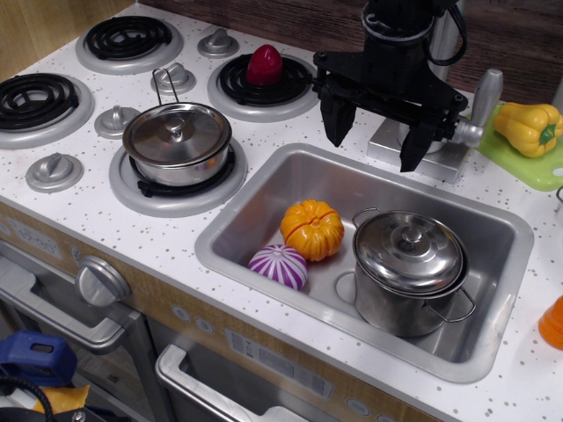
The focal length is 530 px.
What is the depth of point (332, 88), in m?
0.357
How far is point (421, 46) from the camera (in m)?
0.323
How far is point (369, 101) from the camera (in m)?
0.356
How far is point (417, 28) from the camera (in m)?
0.297
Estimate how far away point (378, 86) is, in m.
0.334
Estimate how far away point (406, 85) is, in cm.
33.2
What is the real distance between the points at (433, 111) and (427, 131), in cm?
1.4
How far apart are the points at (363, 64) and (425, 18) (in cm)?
4.6
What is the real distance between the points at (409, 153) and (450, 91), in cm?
4.8
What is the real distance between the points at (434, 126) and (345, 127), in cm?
7.7
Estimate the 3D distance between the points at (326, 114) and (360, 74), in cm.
4.1
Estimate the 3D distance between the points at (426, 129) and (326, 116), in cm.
7.2
